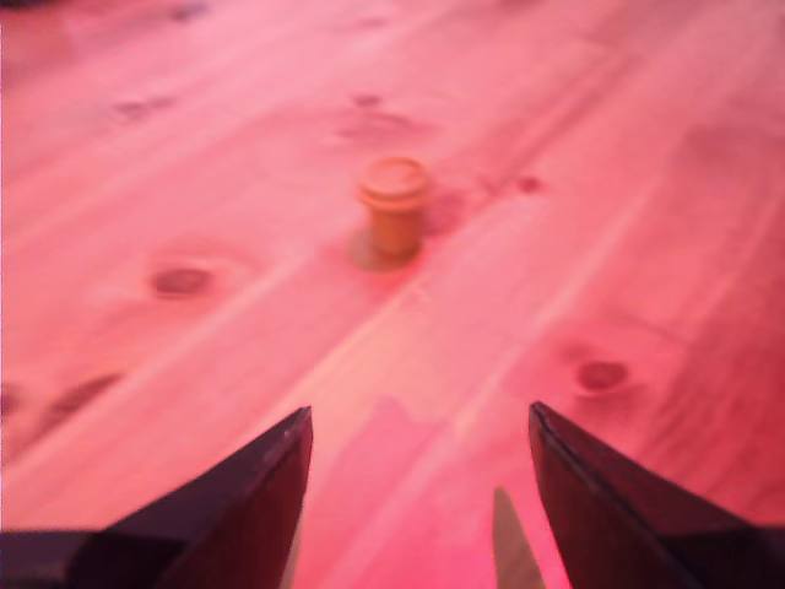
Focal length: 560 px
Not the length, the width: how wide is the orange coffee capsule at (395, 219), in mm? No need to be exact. Something like 22 millimetres.
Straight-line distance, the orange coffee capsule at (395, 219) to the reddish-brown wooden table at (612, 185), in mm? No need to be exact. Roughly 105 millimetres.
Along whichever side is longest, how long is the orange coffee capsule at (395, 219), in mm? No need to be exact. 37 millimetres.
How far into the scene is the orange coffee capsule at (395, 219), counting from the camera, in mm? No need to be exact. 198 millimetres.
